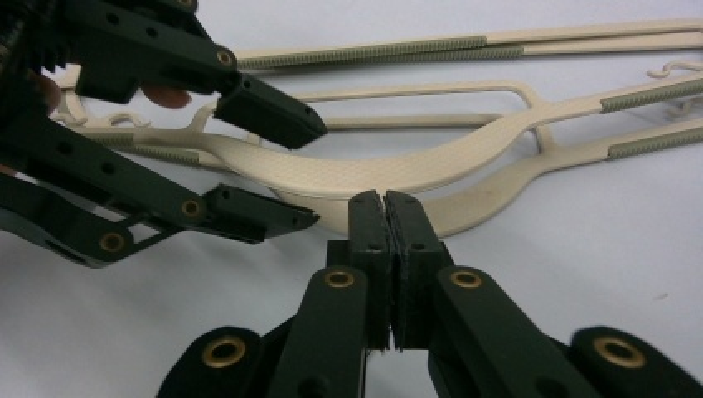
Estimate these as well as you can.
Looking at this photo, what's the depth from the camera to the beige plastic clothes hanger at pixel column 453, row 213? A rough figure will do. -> Approximately 6 inches
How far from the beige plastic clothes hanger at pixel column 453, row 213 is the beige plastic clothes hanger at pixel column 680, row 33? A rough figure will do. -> Approximately 7 inches
